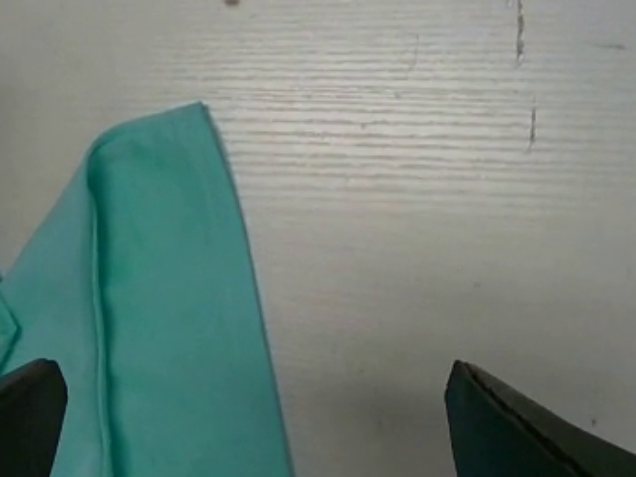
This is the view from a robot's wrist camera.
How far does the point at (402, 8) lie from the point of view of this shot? Approximately 11.0 inches
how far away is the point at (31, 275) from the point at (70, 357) Approximately 1.6 inches
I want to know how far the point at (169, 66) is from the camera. Approximately 11.6 inches
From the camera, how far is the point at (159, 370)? Approximately 11.8 inches
